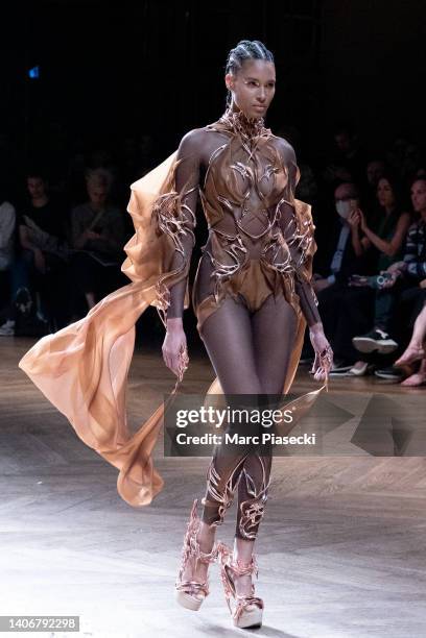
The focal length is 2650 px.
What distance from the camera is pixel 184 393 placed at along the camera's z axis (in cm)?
1342

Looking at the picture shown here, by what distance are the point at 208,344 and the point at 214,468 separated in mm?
321

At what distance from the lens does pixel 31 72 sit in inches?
874

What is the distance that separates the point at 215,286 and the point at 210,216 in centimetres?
20

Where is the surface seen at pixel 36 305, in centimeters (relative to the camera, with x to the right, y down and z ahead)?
(-125, -9, 1862)

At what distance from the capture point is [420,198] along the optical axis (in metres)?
14.3

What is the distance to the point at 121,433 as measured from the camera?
23.1 ft

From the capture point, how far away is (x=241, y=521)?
6668 millimetres

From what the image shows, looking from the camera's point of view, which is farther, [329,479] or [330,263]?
[330,263]

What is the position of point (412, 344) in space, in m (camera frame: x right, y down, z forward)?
(1.06, 0.14, 14.01)

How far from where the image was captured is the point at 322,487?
946 centimetres

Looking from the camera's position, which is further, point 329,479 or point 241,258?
point 329,479

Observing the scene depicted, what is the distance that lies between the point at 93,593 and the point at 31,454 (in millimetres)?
3680

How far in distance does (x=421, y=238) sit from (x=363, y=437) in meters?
3.38

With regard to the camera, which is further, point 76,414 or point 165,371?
point 165,371

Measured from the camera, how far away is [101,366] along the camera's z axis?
700cm

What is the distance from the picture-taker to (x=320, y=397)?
1307 centimetres

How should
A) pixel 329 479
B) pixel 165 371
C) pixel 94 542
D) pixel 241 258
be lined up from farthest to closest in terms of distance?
pixel 165 371 → pixel 329 479 → pixel 94 542 → pixel 241 258

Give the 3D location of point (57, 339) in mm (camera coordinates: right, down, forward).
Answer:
(-414, 54, 7066)

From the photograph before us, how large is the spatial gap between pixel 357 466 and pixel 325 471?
22 centimetres

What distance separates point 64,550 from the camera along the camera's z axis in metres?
7.68

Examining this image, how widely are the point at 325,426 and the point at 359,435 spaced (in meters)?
0.52

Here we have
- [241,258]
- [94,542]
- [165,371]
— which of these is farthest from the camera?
[165,371]
